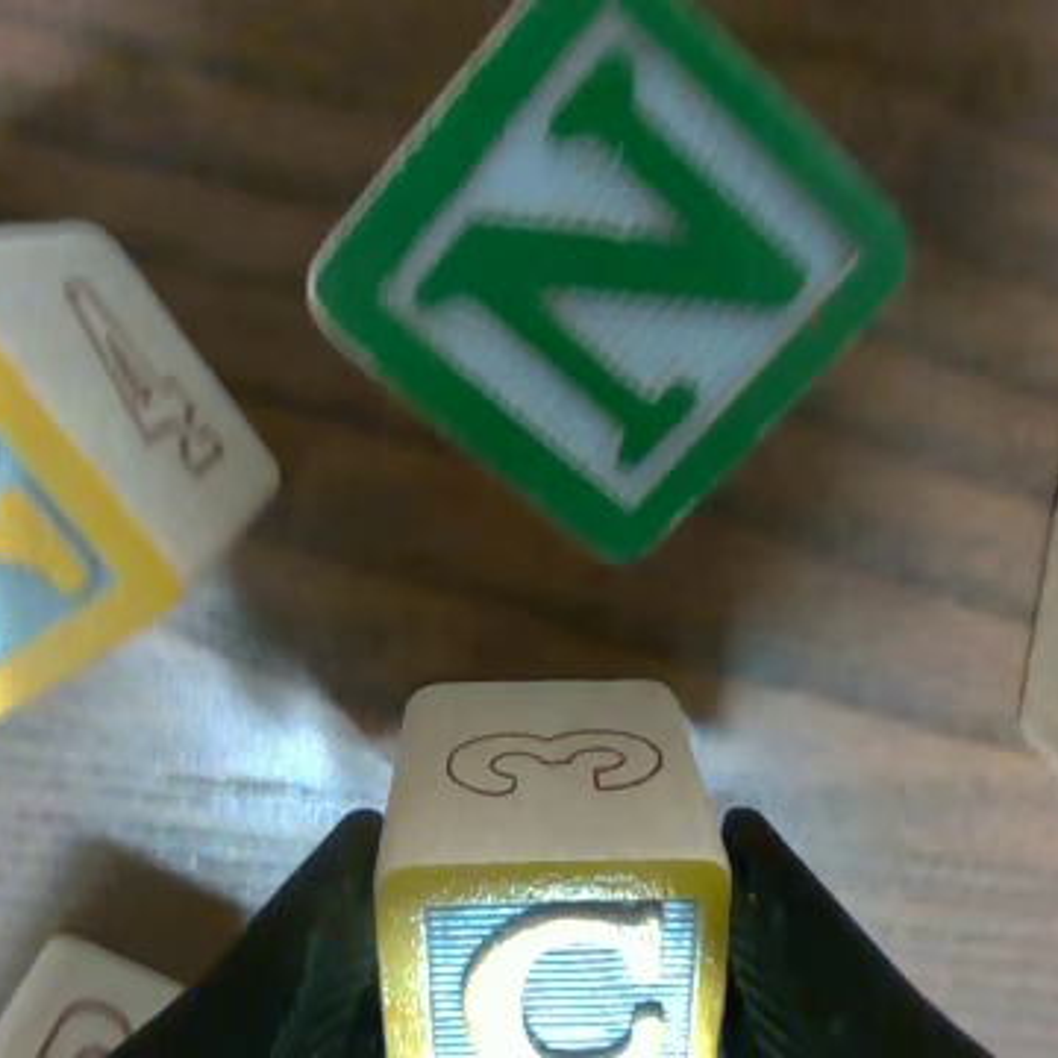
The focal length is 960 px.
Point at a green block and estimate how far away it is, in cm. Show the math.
Pixel: (609, 263)
Edge pixels: (461, 446), (765, 75)
Size in the image = √((765 - 461)² + (446 - 75)²) = 480 px
Actual size ≈ 3.0 cm
Depth = focal length · actual size / size in the image = 960 · 3.0 / 480 = 6.0 cm
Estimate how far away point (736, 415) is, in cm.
6.5
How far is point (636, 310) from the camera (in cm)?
6.2
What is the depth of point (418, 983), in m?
0.08
